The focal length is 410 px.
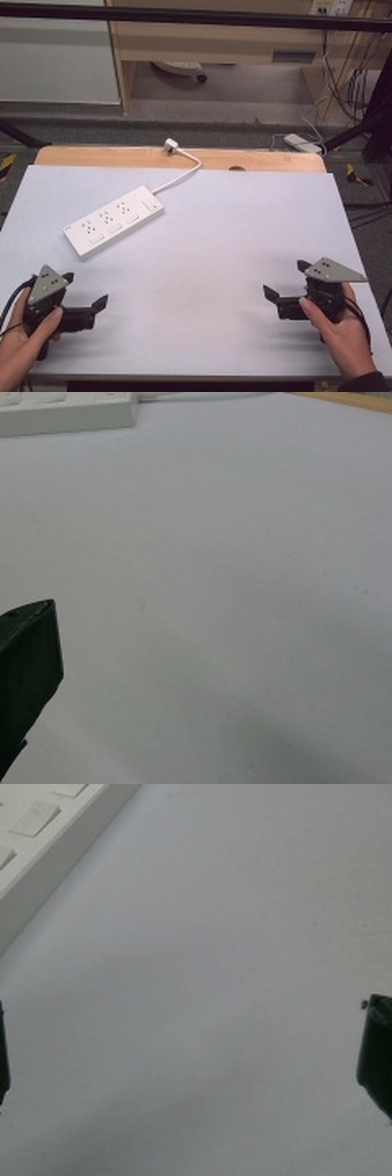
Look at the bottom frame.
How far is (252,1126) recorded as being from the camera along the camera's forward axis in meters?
0.137

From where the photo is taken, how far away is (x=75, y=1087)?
13.4 cm

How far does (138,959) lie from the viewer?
7.03 inches

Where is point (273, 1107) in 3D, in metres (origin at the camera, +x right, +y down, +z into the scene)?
(0.026, 0.044, 0.143)

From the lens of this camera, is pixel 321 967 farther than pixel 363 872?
No

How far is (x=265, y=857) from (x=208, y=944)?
3.40 inches

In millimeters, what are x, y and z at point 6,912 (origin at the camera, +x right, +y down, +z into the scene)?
(-79, -28, 162)

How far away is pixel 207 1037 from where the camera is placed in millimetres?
157

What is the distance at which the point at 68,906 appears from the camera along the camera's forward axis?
0.637 ft

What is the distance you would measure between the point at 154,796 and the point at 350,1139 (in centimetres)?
24.2

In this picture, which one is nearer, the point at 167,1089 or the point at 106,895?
the point at 167,1089

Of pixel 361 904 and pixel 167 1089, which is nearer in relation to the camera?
pixel 167 1089

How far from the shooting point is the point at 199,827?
0.857 ft

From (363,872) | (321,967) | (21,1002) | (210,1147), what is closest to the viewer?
(210,1147)

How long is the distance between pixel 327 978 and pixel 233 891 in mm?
68

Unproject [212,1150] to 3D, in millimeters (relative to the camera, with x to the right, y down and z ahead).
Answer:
(5, 54, 129)

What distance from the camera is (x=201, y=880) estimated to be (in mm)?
224

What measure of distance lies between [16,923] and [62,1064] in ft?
0.235

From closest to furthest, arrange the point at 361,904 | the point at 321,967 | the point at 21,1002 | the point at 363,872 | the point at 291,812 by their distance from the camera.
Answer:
the point at 21,1002 < the point at 321,967 < the point at 361,904 < the point at 363,872 < the point at 291,812

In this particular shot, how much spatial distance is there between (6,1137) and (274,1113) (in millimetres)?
88

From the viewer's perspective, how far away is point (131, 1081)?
140 mm

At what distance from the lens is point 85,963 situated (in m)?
0.172

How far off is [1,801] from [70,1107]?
164 mm
